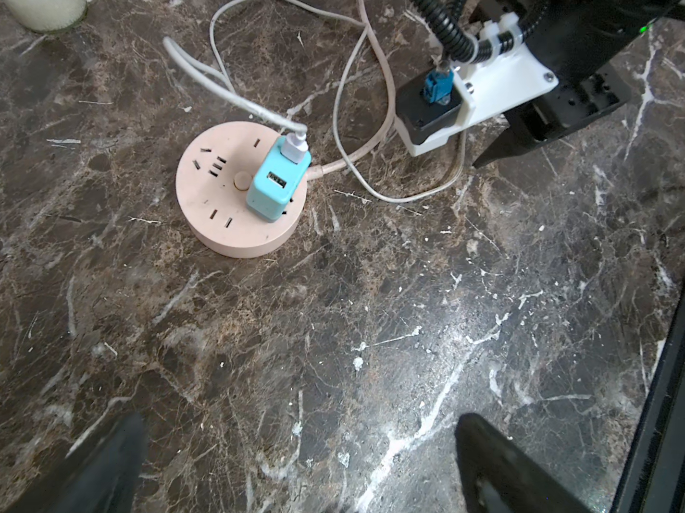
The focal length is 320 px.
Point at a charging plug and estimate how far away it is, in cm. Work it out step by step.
Location: (280, 175)
Edge pixels: (259, 168), (296, 189)
Span in pixels = sqrt((296 - 259)^2 + (189 - 168)^2) = 43 px
Real span ≈ 2.6 cm
Depth = focal length * real span / span in pixels = 320 * 2.6 / 43 = 19.3 cm
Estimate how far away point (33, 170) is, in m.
0.26
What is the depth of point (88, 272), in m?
0.25
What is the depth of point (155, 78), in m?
0.30
